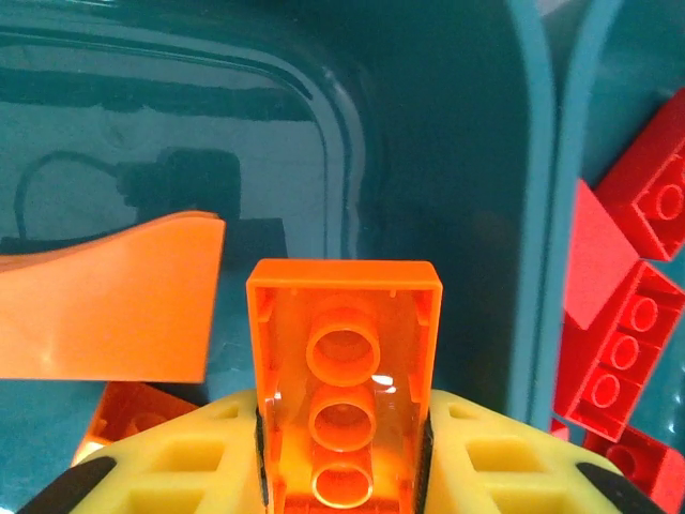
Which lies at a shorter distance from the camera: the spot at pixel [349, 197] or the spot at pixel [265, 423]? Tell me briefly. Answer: Going with the spot at pixel [265, 423].
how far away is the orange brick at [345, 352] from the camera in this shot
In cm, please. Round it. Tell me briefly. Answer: Somewhere near 8 centimeters.
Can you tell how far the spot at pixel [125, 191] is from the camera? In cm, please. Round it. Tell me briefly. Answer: It's 11 centimeters away.
